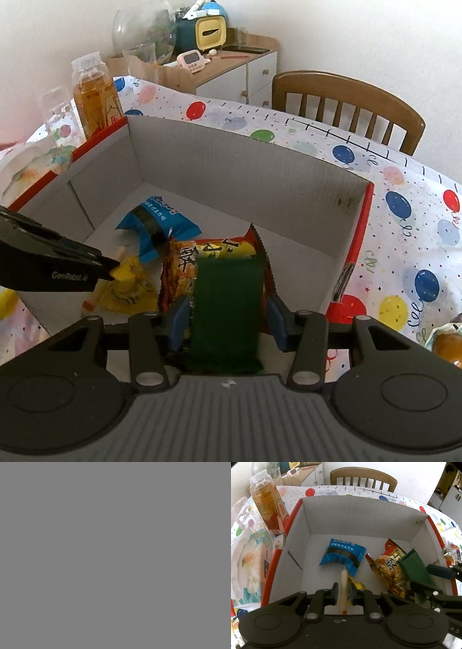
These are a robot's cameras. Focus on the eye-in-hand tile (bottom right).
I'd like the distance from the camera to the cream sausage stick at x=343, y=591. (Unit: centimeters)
13.8 cm
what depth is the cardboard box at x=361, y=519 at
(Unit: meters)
0.210 m
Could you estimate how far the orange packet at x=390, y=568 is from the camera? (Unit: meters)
0.158 m
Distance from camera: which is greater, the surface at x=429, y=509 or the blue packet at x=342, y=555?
the surface at x=429, y=509
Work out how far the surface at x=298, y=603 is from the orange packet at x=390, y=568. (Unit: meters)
0.138 m
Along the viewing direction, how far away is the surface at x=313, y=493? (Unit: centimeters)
33.7 cm
